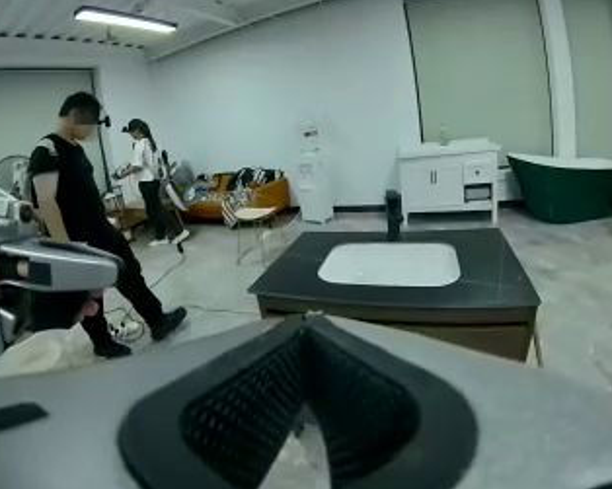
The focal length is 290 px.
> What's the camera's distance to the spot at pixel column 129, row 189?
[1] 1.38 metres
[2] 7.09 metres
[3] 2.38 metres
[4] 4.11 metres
4
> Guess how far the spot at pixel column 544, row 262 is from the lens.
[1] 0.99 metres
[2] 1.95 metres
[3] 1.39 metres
2
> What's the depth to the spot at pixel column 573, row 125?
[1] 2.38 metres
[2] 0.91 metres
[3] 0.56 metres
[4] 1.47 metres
1
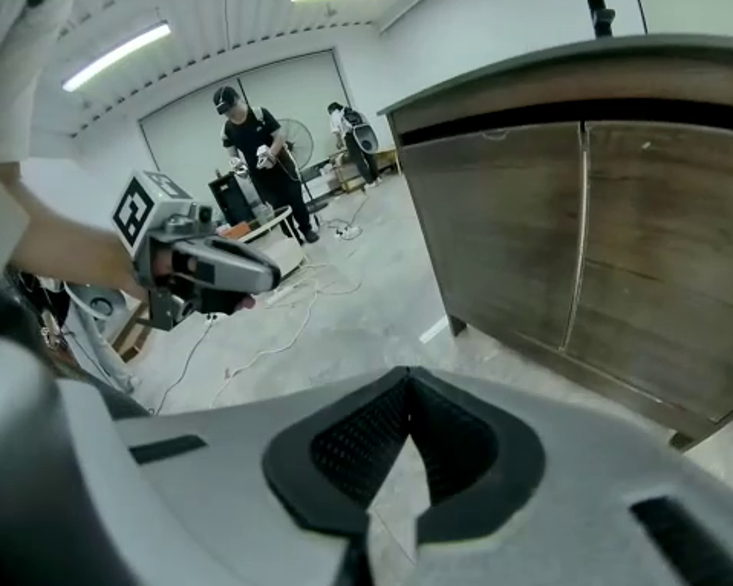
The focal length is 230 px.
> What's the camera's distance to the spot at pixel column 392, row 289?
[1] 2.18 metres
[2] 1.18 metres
2
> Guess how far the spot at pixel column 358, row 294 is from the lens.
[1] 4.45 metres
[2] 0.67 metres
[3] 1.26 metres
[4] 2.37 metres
3
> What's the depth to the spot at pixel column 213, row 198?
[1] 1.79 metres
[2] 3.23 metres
2
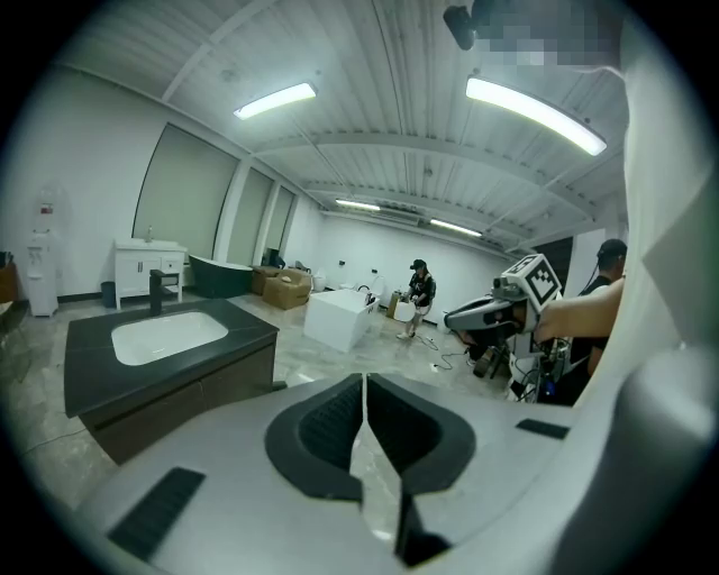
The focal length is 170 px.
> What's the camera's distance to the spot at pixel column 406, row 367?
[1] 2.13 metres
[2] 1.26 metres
1
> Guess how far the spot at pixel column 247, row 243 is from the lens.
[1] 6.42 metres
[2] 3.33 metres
2
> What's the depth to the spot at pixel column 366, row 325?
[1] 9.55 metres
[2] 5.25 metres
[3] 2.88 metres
3
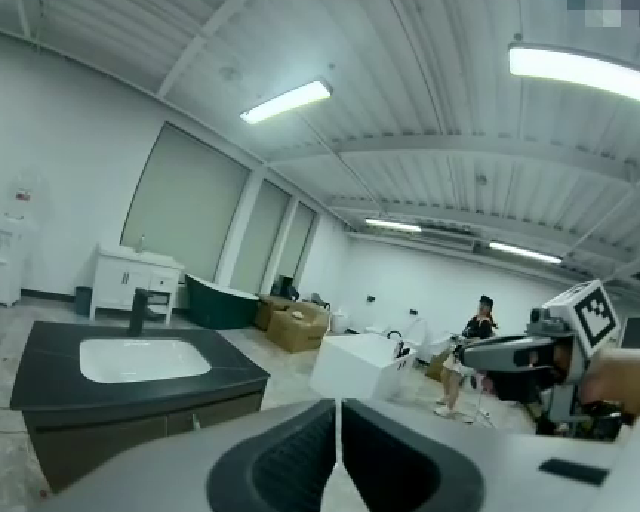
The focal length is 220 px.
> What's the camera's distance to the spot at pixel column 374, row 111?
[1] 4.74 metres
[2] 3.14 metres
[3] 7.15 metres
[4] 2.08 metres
4
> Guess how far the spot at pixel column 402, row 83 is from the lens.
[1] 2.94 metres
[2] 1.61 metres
2
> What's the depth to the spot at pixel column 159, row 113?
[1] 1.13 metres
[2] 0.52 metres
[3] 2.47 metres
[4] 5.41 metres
3
